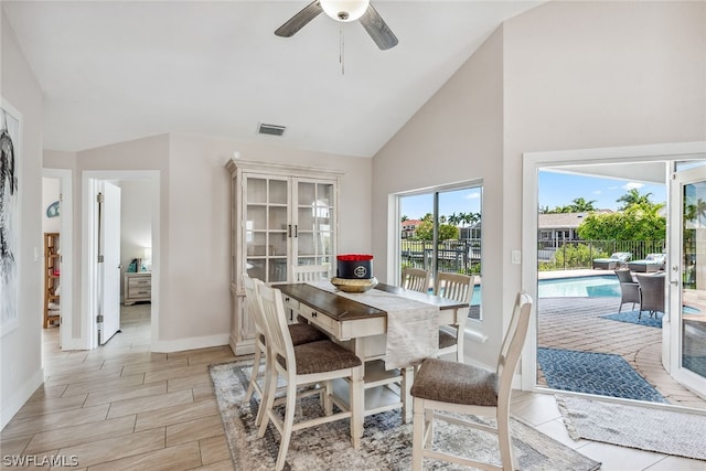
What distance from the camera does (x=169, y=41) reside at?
105 inches

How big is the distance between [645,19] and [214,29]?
314cm

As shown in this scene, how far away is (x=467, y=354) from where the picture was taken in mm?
3316

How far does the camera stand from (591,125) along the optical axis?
2.66 m

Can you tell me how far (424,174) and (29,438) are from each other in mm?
3815

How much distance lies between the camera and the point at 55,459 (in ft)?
6.55

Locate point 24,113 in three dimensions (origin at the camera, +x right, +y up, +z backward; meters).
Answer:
(-2.50, 0.93, -2.66)

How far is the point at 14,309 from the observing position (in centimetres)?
248

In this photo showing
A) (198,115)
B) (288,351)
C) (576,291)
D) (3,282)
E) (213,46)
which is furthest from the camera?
(576,291)

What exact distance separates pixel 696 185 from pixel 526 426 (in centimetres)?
243

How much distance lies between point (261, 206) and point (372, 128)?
1.62 metres

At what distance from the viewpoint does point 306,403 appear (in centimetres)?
262

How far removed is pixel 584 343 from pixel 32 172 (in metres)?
5.71

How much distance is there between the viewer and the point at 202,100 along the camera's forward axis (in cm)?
340

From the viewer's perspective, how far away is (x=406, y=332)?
204 cm

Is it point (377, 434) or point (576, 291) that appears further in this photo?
point (576, 291)

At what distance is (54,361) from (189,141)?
8.53ft

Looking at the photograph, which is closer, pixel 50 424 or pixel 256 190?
pixel 50 424

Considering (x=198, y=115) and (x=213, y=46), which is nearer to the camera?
(x=213, y=46)

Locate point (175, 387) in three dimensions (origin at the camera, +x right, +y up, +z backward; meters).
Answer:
(-1.49, -1.28, -2.94)

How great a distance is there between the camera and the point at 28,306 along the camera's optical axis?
107 inches

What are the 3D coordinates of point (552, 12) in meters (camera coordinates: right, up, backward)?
(1.58, 1.76, -2.76)

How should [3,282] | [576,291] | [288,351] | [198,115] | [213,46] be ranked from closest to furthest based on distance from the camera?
1. [288,351]
2. [3,282]
3. [213,46]
4. [198,115]
5. [576,291]
